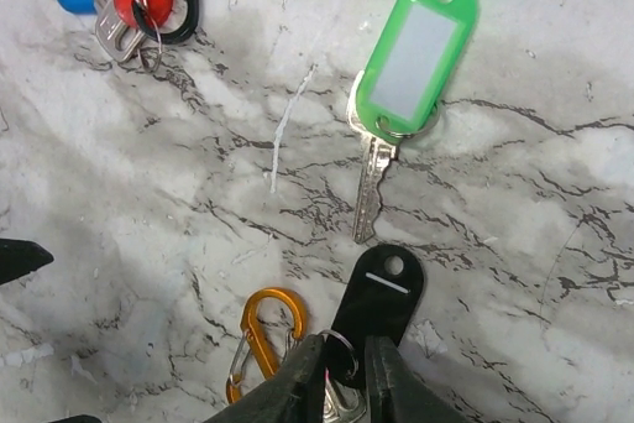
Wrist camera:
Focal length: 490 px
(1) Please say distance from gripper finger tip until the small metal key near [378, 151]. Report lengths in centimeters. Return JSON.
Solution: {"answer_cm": 5.9}
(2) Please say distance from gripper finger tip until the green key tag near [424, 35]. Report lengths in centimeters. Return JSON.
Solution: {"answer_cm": 9.2}
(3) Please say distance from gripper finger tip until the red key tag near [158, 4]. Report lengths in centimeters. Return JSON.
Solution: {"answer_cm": 13.6}
